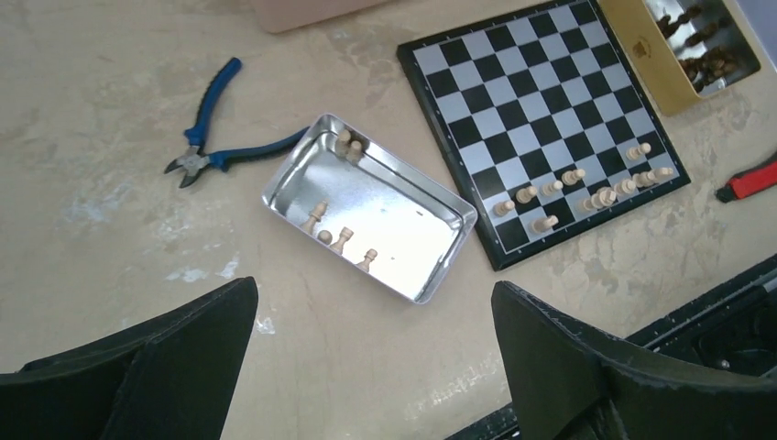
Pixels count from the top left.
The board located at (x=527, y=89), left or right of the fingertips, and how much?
Roughly 16.9 centimeters to the right for the board.
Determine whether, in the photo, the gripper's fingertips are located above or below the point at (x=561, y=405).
In the photo, the gripper's fingertips are above the point at (x=561, y=405).
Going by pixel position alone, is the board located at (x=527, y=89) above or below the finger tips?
The board located at (x=527, y=89) appears above the finger tips in the camera image.
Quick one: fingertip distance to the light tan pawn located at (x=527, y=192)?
About 32.5 centimeters from the light tan pawn located at (x=527, y=192).
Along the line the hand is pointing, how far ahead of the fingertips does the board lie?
35.6 centimeters from the fingertips.
